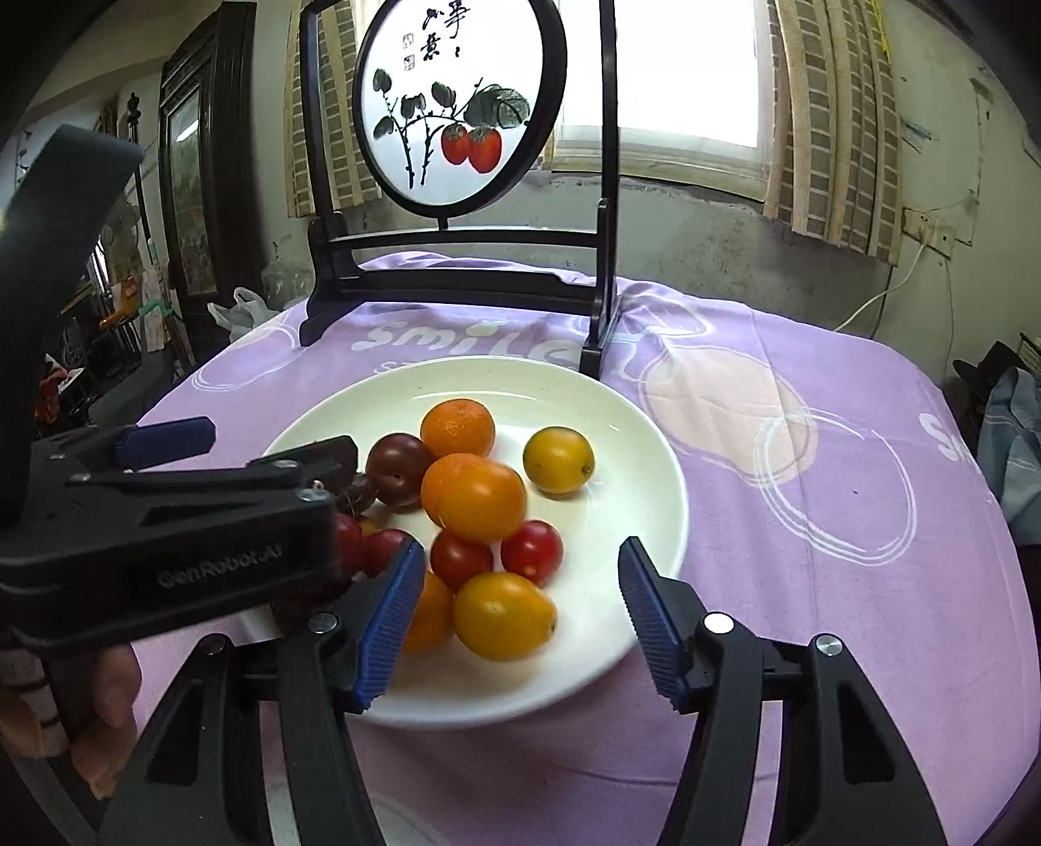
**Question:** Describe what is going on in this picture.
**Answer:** Dark grippers with blue pads reach toward a pale plate of small red, orange, yellow and dark fruits on a purple cloth. Behind the plate stands a black-framed ornament with a painting and Chinese writing. A bright window with patterned curtains is in the background.

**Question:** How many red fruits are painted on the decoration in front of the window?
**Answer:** There are two red fruits painted on it.

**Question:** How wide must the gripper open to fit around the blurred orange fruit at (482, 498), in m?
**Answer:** 0.035 meters

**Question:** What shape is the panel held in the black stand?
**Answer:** The panel is round.

